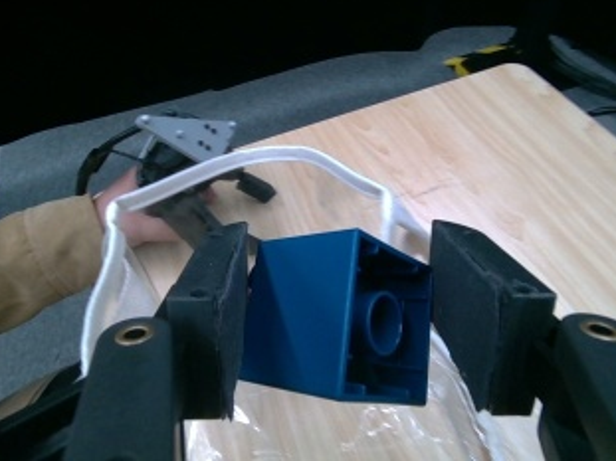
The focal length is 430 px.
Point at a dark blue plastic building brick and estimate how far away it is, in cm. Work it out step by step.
Position in the image: (339, 305)
Edges: (332, 398), (342, 232)
Size in pixels = sqrt((342 - 332)**2 + (398 - 232)**2) = 166 px
Physical size ~ 3.3 cm
Depth = focal length * physical size / size in pixels = 430 * 3.3 / 166 = 8.5 cm
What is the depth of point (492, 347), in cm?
7.3
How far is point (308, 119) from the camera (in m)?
1.391
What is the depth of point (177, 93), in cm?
138.6
